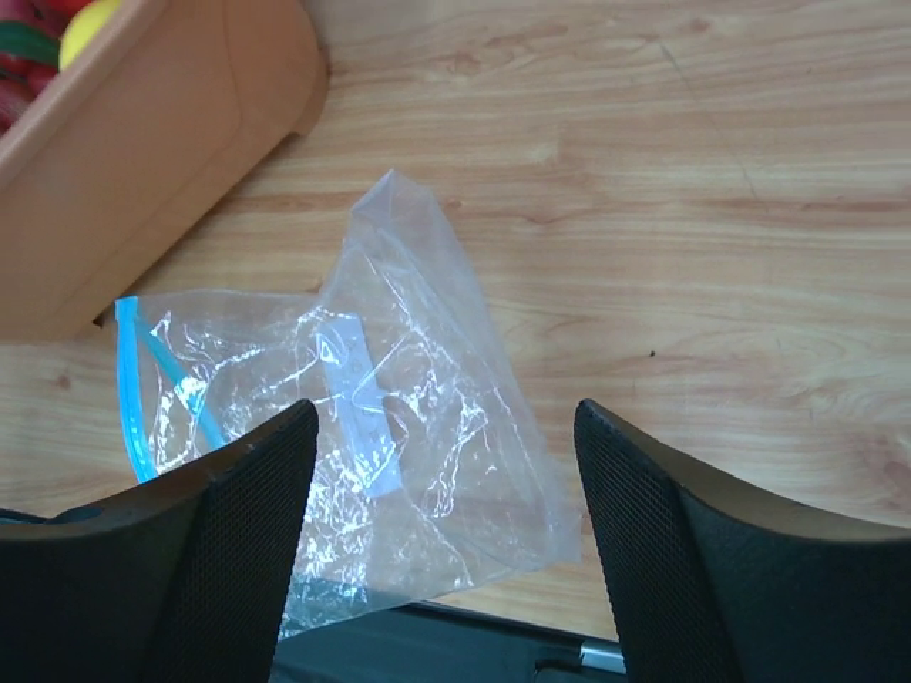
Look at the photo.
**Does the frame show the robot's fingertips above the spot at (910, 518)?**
Yes.

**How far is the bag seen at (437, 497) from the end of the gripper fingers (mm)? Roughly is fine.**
221 millimeters.

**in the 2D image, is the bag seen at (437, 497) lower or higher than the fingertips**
Lower.

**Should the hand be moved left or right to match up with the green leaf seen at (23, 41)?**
Left.

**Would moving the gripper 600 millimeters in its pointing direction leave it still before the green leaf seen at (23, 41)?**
No.

